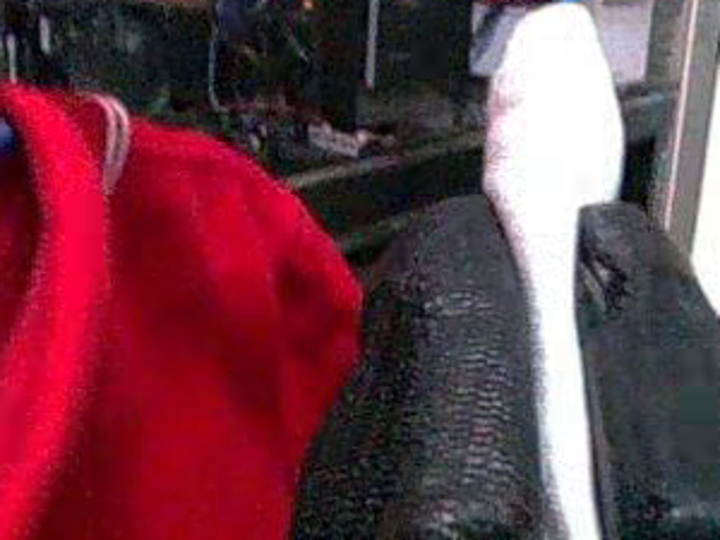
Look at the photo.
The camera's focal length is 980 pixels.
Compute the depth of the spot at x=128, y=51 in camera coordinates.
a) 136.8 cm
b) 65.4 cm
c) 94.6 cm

c

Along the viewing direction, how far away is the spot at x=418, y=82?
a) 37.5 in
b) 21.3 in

a

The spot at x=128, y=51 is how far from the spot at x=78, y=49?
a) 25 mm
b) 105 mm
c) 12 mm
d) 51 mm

d

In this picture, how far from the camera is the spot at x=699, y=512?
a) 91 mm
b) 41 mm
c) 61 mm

c

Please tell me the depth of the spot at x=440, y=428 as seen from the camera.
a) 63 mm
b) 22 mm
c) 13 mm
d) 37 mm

a

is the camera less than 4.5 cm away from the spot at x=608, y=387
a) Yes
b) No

b

